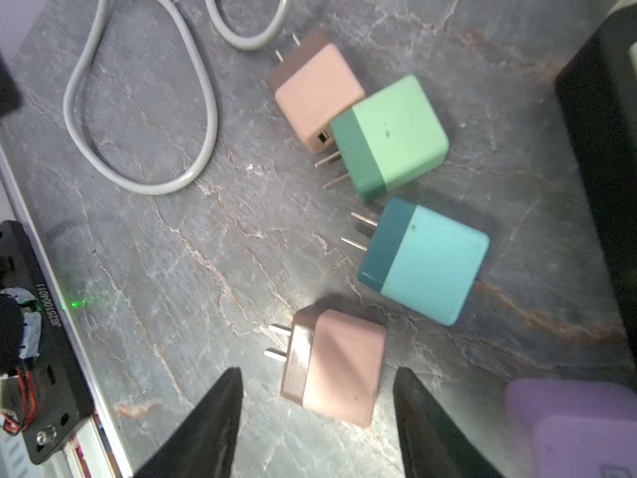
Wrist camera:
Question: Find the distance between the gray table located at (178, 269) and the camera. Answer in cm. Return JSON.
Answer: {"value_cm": 19.5}

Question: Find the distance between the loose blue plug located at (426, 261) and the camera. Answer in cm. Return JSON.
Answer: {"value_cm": 11.6}

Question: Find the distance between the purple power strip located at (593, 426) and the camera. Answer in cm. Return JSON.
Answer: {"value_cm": 9.2}

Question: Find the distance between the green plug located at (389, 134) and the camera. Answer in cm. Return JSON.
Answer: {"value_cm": 12.4}

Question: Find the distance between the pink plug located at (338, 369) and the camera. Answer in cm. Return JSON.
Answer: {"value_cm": 12.6}

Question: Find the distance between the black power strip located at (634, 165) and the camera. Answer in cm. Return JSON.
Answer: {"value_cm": 9.2}

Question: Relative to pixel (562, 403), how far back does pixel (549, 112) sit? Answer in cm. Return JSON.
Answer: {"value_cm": 2.5}

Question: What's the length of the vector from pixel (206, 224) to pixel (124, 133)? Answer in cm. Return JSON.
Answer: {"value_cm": 12.0}

